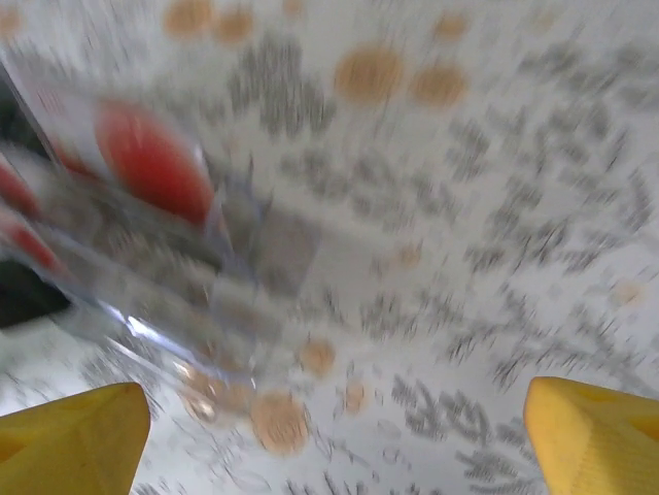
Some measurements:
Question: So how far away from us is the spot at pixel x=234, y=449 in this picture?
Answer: 20.5 cm

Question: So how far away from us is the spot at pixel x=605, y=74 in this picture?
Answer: 20.2 cm

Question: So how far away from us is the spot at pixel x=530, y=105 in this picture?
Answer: 20.8 cm

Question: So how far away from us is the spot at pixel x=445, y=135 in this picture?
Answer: 21.6 cm

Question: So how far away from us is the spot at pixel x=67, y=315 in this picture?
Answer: 24.8 cm

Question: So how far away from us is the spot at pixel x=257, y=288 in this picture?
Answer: 22.2 cm

